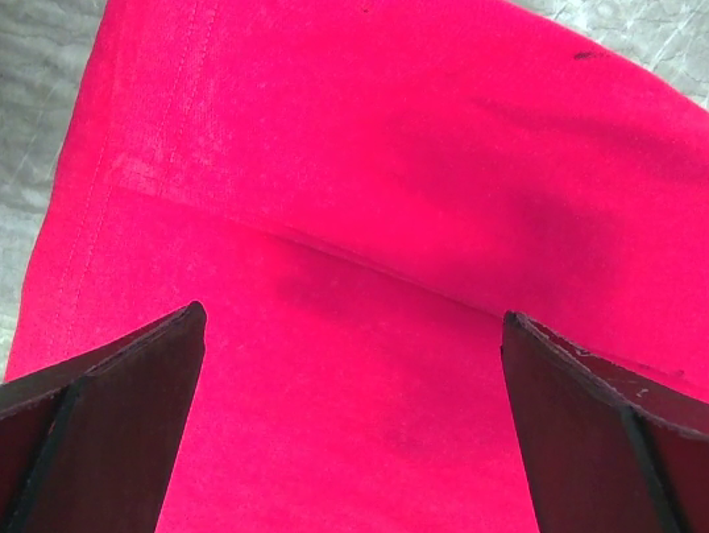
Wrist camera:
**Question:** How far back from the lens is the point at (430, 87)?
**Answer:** 181 mm

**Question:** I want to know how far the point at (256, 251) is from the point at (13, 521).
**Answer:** 132 mm

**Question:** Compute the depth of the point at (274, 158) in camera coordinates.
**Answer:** 188 mm

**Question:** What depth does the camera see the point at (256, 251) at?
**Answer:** 199 mm

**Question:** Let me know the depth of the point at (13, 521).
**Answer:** 74 mm

